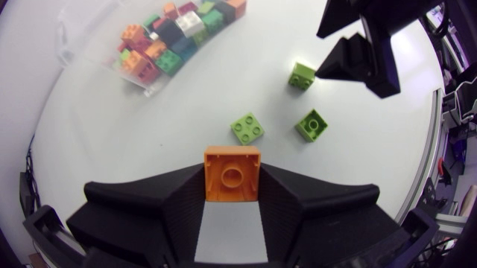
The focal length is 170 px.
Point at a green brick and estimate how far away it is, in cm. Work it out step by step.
Pixel: (247, 129)
Opposite edges: (240, 118), (254, 139)
Size in pixels = sqrt((254 - 240)^2 + (139 - 118)^2) = 25 px
Real size ≈ 3.1 cm
Distance from the camera = focal length * real size / size in pixels = 170 * 3.1 / 25 = 21.1 cm
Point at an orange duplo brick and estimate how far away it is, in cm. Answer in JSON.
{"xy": [133, 33], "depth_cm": 13.2}
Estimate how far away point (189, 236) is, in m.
0.065
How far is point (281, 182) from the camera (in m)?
0.064
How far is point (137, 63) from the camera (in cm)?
17.3
